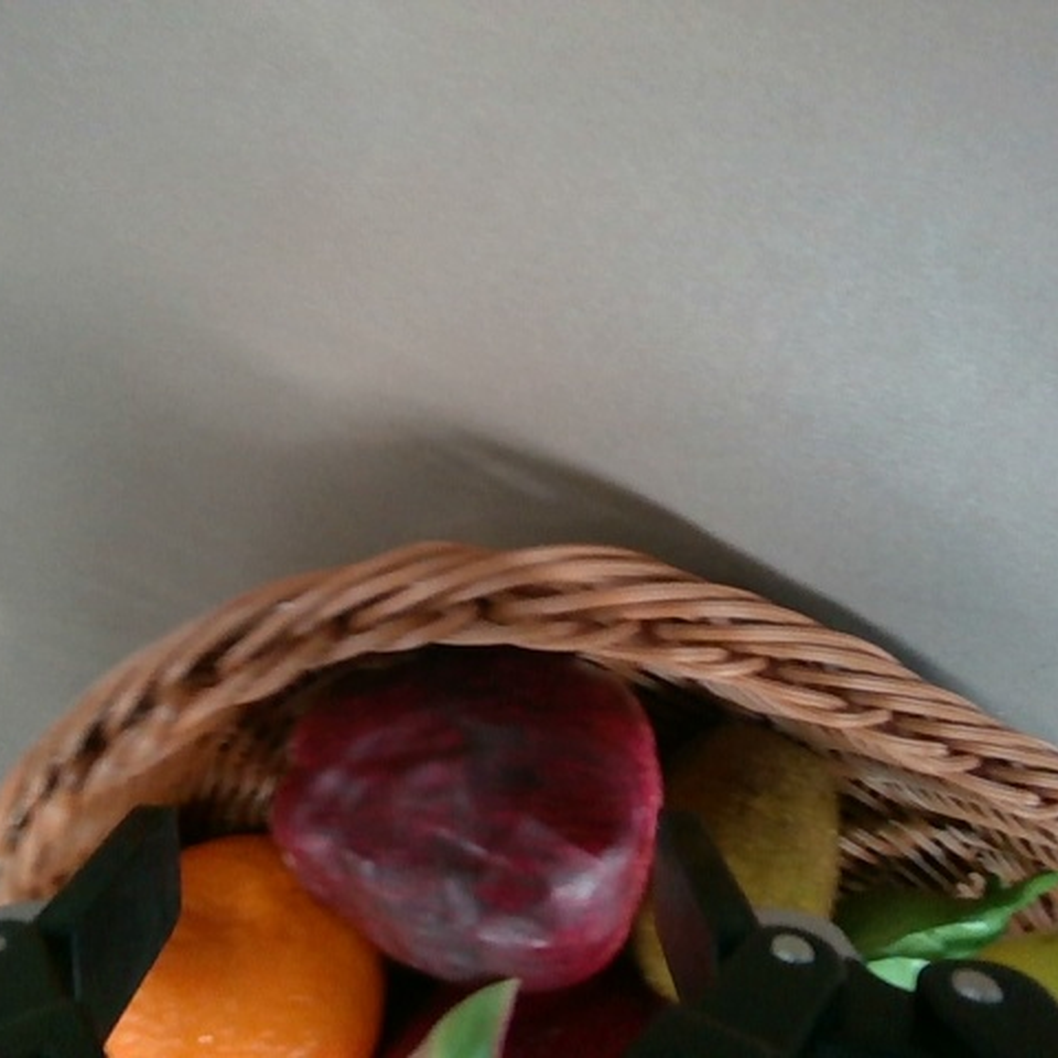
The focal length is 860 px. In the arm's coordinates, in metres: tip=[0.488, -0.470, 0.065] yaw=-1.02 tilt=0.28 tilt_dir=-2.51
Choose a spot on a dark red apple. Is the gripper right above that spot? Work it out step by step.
Dark red apple: at (474, 818)
Spot straight below the gripper: (416, 861)
Gap right in the picture ≈ 0.011 m
Gap up in the picture ≈ 0.011 m
Picture right, in the arm's axes = (cos(yaw), sin(yaw)) = (cos(-1.02), sin(-1.02)) = (0.523, -0.852)
Picture up, in the arm's axes = (-sin(yaw), cos(yaw)) = (0.852, 0.523)
Move = gap right × picture right + gap up × picture up = 0.011 × (0.523, -0.852) + 0.011 × (0.852, 0.523) = (0.015, -0.004) m
Goal = tip + move = (0.488, -0.470) + (0.015, -0.004) = (0.503, -0.474) m
Distance to move = √(0.015² + (-0.004)²) = 0.016 m
Lined up (within 0.02 m)? 0.016 < 0.02, so yes
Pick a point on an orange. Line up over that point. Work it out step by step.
Orange: at (232, 970)
Spot straight below the gripper: (416, 861)
Gap right in the picture ≈ -0.042 m
Gap up in the picture ≈ -0.038 m
Picture right, in the arm's axes = (cos(yaw), sin(yaw)) = (cos(-1.02), sin(-1.02)) = (0.523, -0.852)
Picture up, in the arm's axes = (-sin(yaw), cos(yaw)) = (0.852, 0.523)
Move = gap right × picture right + gap up × picture up = -0.042 × (0.523, -0.852) + (-0.038) × (0.852, 0.523) = (-0.054, 0.016) m
Goal = tip + move = (0.488, -0.470) + (-0.054, 0.016) = (0.434, -0.454) m
Distance to move = √((-0.054)² + 0.016²) = 0.056 m
Lined up to begin with (within 0.02 m)? 0.056 ≥ 0.02, so no
